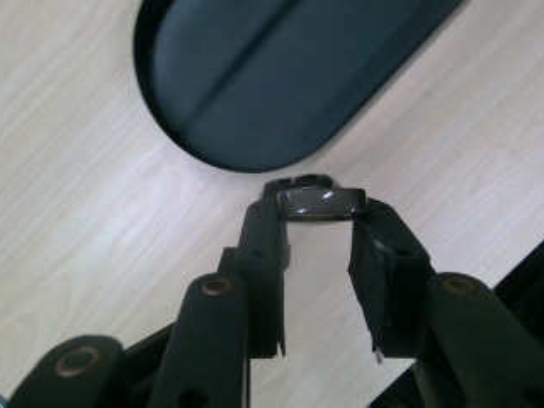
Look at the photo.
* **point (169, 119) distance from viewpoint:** 27 cm
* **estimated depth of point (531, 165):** 28 cm
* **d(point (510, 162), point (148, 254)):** 29 cm
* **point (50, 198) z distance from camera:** 28 cm
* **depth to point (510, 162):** 28 cm
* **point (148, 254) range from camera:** 29 cm
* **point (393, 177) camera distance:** 28 cm
